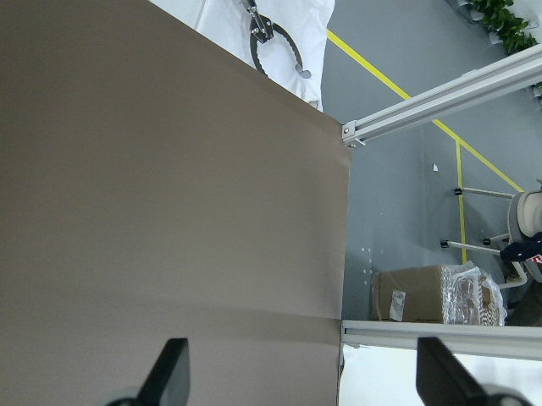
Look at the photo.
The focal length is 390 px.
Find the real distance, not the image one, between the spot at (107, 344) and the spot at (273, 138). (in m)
0.354

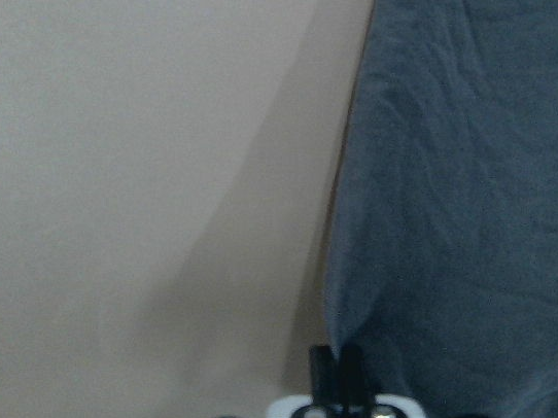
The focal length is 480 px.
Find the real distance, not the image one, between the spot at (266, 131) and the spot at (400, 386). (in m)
0.119

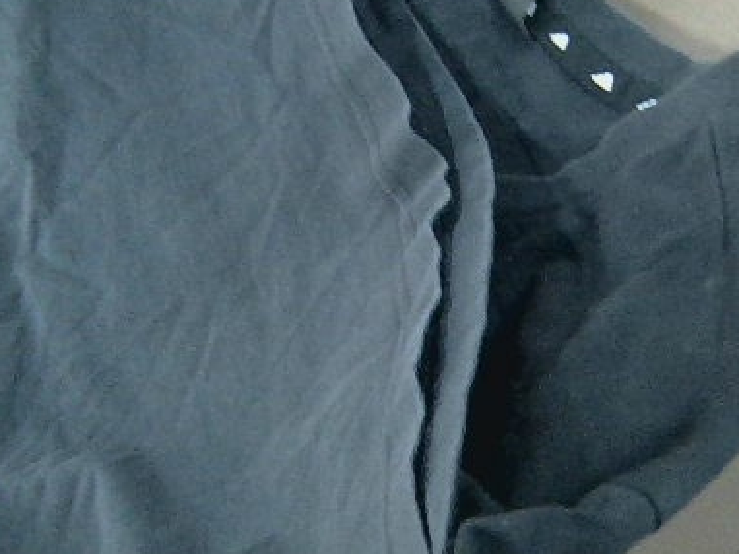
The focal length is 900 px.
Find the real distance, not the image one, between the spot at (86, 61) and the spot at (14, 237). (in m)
0.070

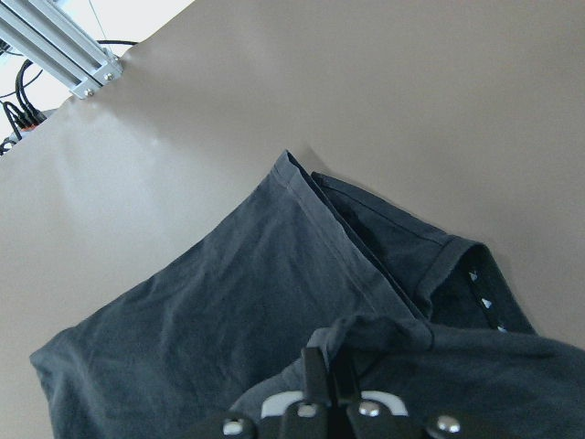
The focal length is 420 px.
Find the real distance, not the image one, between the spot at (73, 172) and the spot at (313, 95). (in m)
0.310

